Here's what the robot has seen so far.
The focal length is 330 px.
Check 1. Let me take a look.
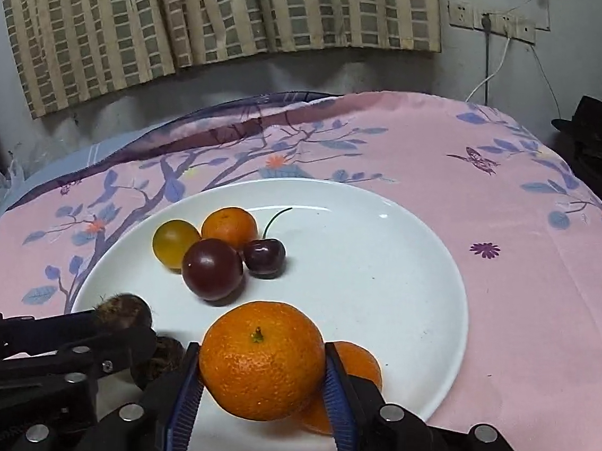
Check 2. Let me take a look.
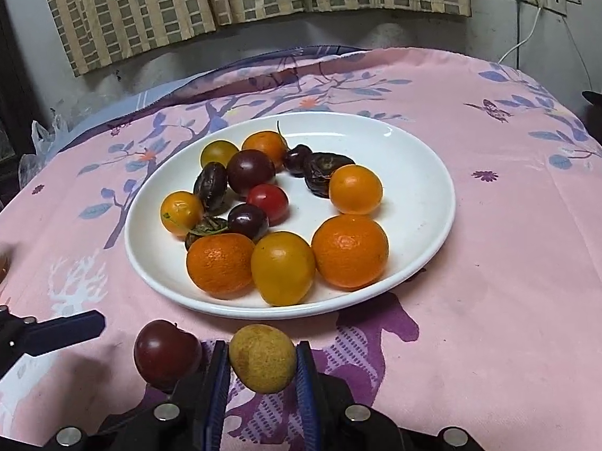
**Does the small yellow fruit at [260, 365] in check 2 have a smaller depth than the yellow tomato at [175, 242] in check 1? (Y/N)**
Y

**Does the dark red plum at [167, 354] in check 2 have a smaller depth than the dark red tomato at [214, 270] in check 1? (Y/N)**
Y

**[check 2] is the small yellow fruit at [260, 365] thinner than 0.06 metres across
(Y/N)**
Y

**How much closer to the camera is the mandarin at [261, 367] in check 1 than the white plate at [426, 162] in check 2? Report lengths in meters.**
0.138 metres

